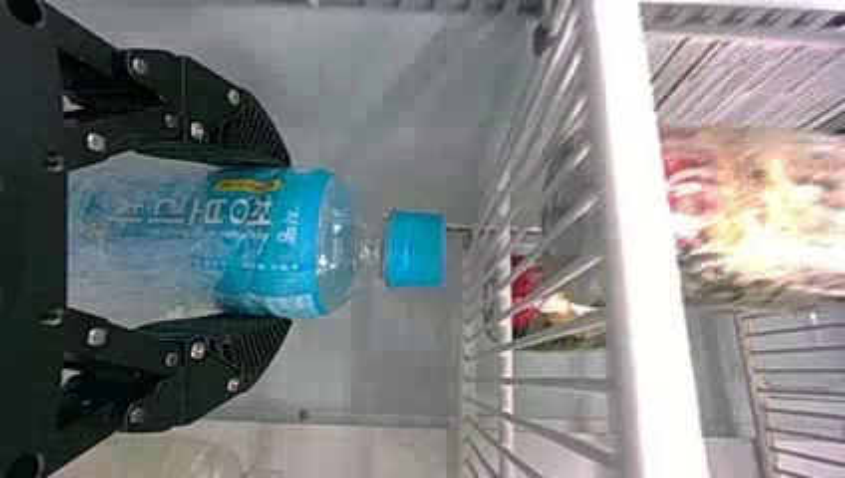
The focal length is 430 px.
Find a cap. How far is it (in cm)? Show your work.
Pixel: (415, 263)
Opposite edges: (415, 214), (415, 285)
Size in pixels = 285 - 214 = 71 px
Actual size ≈ 2.9 cm
Distance = focal length * actual size / size in pixels = 430 * 2.9 / 71 = 17.6 cm
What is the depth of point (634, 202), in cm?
9.4
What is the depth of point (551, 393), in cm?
43.0
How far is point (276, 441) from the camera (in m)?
0.394
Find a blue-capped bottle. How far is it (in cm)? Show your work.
Pixel: (248, 241)
Opposite edges: (255, 313), (258, 169)
Size in pixels = sqrt((258 - 255)^2 + (313 - 169)^2) = 144 px
Actual size ≈ 5.5 cm
Distance = focal length * actual size / size in pixels = 430 * 5.5 / 144 = 16.4 cm
